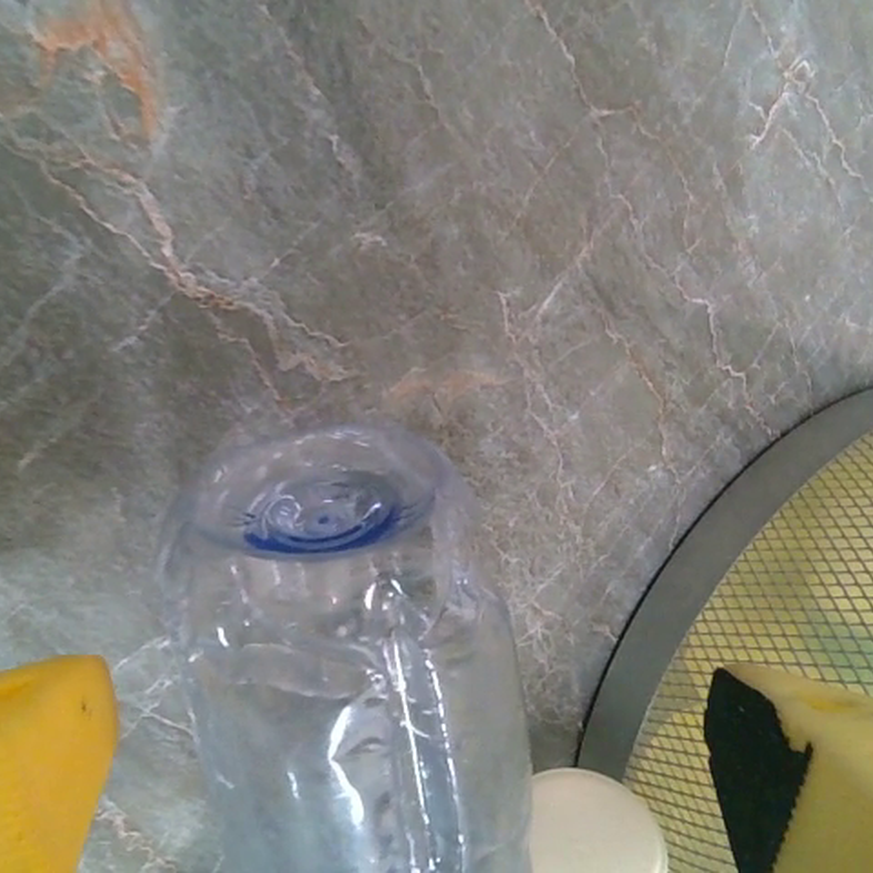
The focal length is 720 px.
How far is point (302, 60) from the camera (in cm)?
10.7
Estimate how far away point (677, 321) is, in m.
0.166
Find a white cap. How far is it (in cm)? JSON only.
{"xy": [592, 826], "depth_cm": 16.9}
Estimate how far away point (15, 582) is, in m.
0.113
